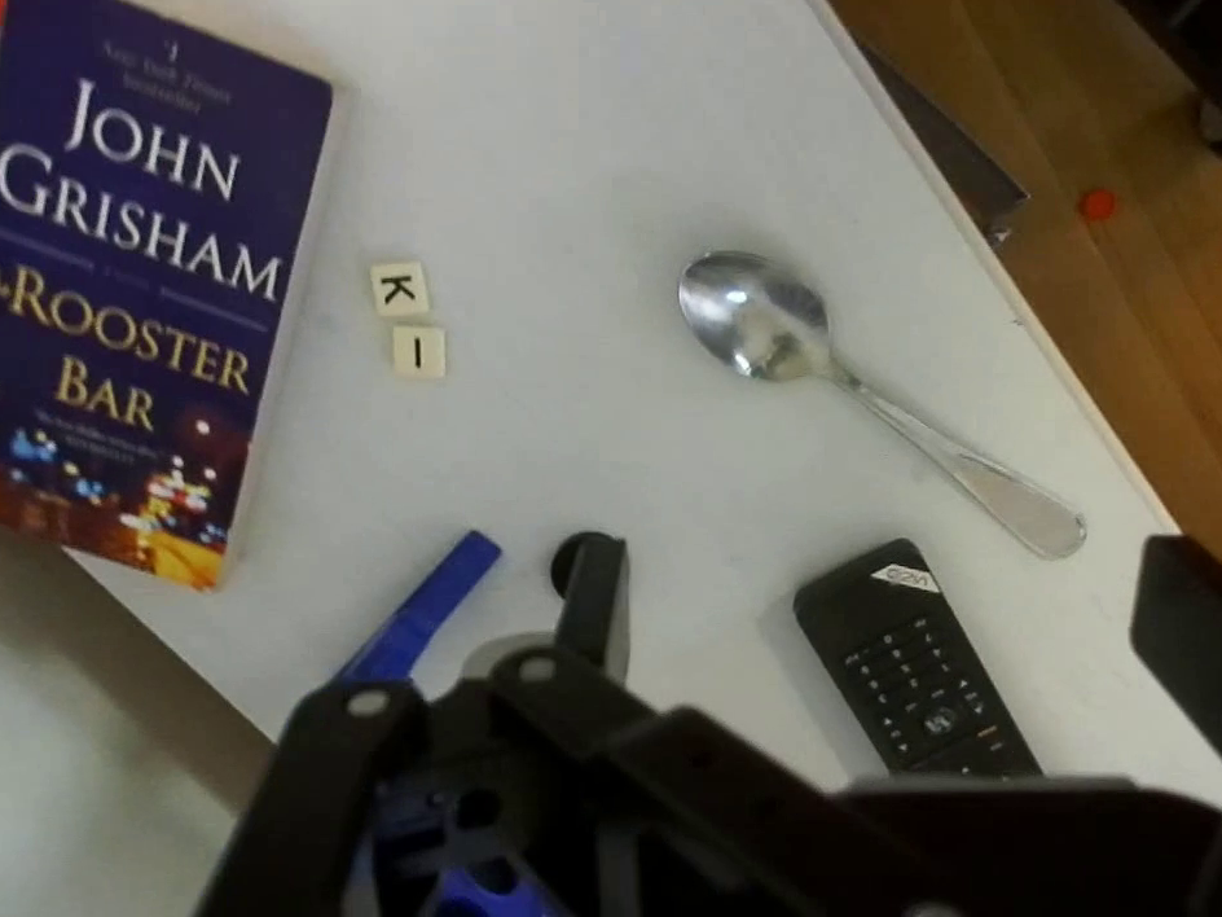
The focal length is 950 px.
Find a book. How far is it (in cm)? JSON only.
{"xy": [153, 154], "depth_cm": 31.2}
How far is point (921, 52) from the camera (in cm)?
89.4
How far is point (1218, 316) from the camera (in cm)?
96.2
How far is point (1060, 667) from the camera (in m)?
0.401
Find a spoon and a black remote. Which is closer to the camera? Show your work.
Spoon: pixel (757, 319), depth ≈ 33.1 cm
Black remote: pixel (873, 610), depth ≈ 37.4 cm
Comparison: 33.1 < 37.4
Answer: spoon
